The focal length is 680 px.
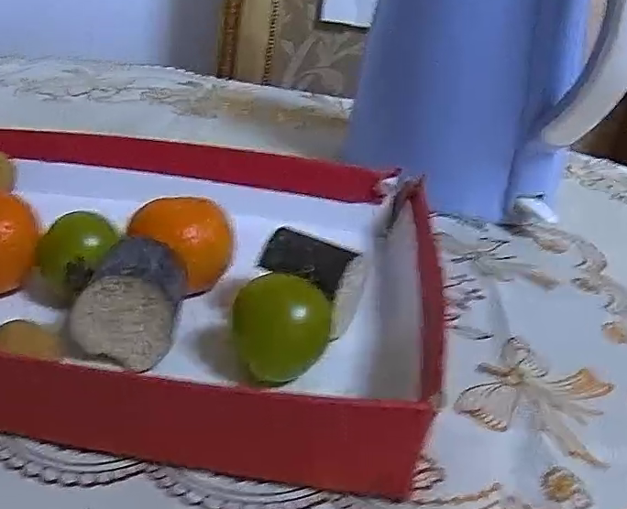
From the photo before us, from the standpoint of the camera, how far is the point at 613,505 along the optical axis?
0.195 m

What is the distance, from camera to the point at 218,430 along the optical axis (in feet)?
0.566

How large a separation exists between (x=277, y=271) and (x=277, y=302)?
0.089 feet

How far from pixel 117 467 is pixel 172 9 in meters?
0.908

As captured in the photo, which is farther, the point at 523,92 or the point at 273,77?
the point at 273,77

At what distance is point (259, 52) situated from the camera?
2.979 feet

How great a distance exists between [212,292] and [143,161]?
104mm

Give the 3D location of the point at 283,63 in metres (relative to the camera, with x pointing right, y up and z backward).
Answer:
(-0.039, 0.267, -0.931)

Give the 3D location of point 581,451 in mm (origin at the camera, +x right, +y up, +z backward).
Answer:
(95, -66, -220)

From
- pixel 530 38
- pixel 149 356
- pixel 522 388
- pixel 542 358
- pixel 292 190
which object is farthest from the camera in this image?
pixel 530 38

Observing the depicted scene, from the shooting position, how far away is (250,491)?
181 mm

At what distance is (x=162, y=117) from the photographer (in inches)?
20.47

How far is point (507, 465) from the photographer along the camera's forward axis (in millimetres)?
207

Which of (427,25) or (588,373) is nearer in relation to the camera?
(588,373)

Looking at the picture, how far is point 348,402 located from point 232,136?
351mm

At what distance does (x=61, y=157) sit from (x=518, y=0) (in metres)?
0.266

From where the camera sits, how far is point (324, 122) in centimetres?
57.1

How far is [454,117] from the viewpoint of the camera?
1.290ft

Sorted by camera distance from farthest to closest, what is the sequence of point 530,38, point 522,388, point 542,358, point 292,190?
point 530,38
point 292,190
point 542,358
point 522,388

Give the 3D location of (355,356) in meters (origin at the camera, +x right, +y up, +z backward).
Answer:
(0.015, -0.037, -0.247)

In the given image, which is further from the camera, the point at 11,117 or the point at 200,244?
the point at 11,117

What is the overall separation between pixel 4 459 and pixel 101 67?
57.8 cm

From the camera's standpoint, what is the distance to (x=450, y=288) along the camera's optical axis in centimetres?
31.6
